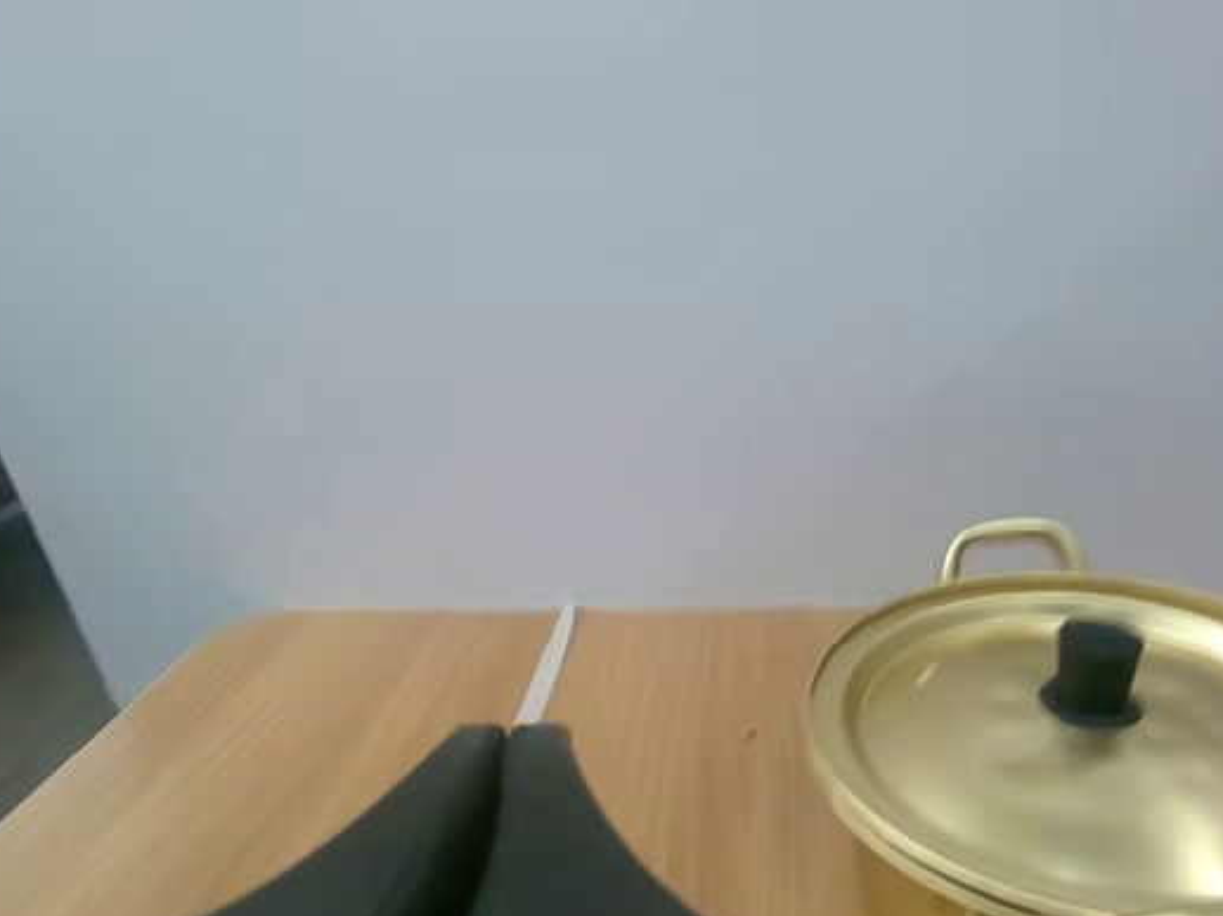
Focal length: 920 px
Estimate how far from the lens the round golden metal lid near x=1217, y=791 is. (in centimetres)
Roughly 23.8 centimetres.

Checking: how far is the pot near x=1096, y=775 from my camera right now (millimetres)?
Roughly 247 millimetres.

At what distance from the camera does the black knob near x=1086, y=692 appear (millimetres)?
Roughly 262 millimetres.

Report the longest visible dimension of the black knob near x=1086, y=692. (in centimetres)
Roughly 3.1 centimetres.

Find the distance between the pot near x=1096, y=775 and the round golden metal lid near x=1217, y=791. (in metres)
Roughly 0.029 metres.

